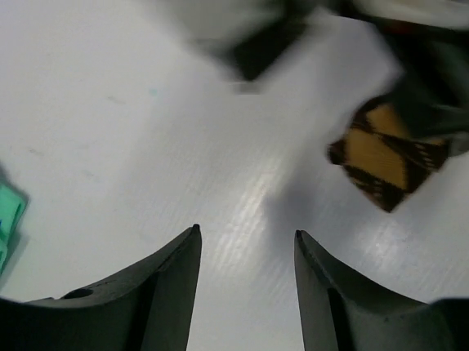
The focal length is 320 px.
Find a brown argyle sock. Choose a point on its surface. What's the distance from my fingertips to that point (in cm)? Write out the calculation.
Where the fingertips would meet: pixel (247, 236), depth ≈ 14.9 cm
Brown argyle sock: pixel (387, 165), depth ≈ 17.5 cm
Forward = object depth − fingertip depth = 17.5 − 14.9 = 2.6 cm
Right of the fingertips ≈ 7.6 cm
Down from the fingertips ≈ -3.6 cm
Straight-line distance = √(forward² + right² + down²) = √(2.6² + 7.6² + (-3.6)²) = 8.8 cm
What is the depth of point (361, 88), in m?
0.219
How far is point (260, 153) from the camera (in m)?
0.236
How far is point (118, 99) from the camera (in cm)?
25.3
